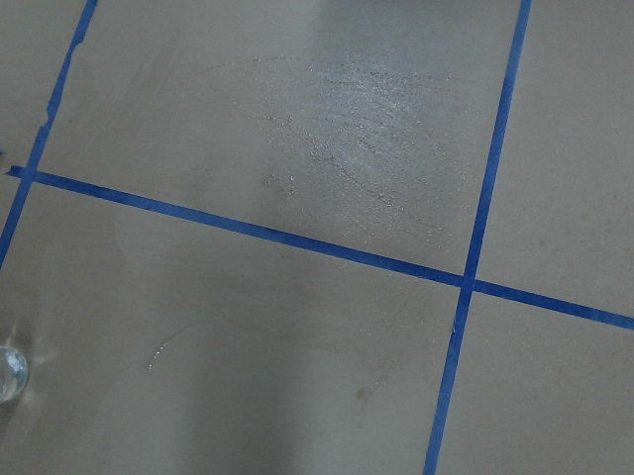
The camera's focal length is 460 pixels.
Prompt: Distance of the spot at pixel (554, 56) from the lens?
Response: Around 42.5 centimeters

Prompt: Quick one: depth of the spot at pixel (46, 318)?
Response: Around 39.2 centimeters

Prompt: How far does the spot at pixel (563, 381) lie from the point of view of this shot?
Response: Around 38.5 centimeters

Prompt: Tell me the distance between the spot at pixel (554, 56) and the spot at pixel (76, 347).
Response: Around 50.0 centimeters

